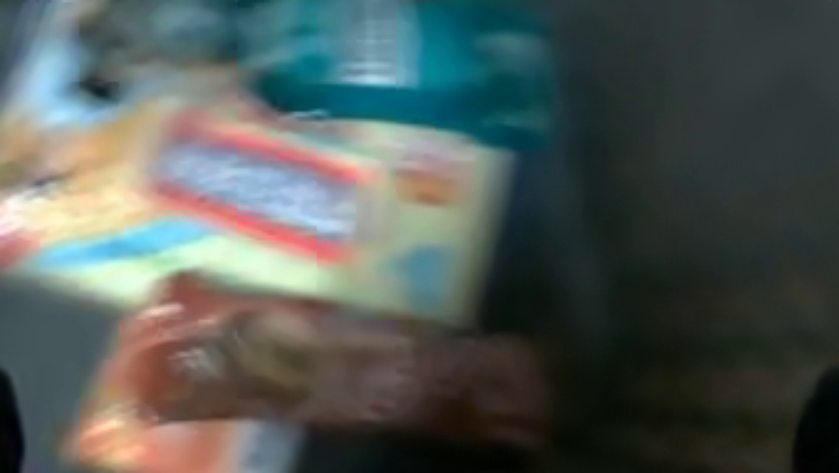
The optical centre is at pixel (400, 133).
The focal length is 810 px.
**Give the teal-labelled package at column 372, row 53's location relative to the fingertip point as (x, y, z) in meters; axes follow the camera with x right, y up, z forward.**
(-0.012, 0.067, 0.246)

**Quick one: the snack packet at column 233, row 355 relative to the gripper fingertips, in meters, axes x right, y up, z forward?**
(-0.059, -0.045, 0.189)

